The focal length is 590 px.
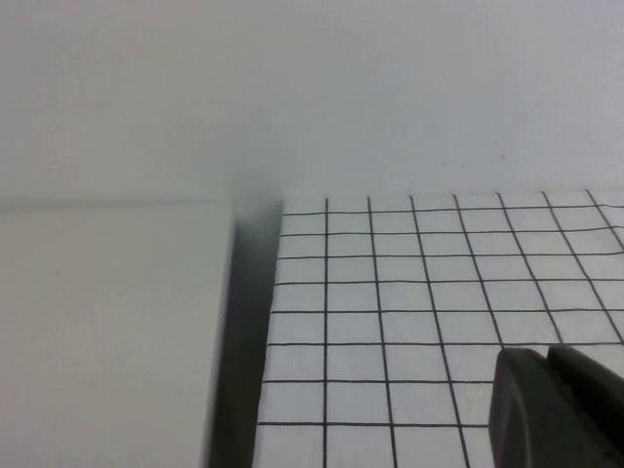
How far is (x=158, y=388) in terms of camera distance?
50.1cm

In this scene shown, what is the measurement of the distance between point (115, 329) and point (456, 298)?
0.328m

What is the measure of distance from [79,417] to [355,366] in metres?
0.231

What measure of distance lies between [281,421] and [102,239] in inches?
13.56

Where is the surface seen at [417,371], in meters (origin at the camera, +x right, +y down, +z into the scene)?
(0.092, 0.110, 0.498)

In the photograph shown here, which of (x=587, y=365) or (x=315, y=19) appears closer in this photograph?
(x=587, y=365)

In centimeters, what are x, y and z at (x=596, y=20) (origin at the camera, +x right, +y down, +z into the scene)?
(27.9, -21.5, 57.5)

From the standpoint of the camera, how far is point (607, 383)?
94mm

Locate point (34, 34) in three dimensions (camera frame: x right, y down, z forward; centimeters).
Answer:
(-28.1, -21.3, 61.0)

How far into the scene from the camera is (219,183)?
713 mm

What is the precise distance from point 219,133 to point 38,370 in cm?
31.1

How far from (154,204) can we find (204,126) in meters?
0.136

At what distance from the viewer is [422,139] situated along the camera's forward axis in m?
0.664

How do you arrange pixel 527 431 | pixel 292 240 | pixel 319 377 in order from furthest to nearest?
pixel 292 240 → pixel 319 377 → pixel 527 431

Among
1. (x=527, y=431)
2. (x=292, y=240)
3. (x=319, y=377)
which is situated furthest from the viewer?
(x=292, y=240)

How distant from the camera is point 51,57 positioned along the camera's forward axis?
24.58 inches

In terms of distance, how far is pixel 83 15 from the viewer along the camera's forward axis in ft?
1.951

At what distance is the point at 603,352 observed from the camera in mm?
514

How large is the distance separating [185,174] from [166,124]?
0.067 metres

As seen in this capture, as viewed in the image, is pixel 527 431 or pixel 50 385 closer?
pixel 527 431

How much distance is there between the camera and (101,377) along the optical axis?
0.516 m

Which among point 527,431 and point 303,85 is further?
point 303,85

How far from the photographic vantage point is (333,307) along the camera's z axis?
56.9cm
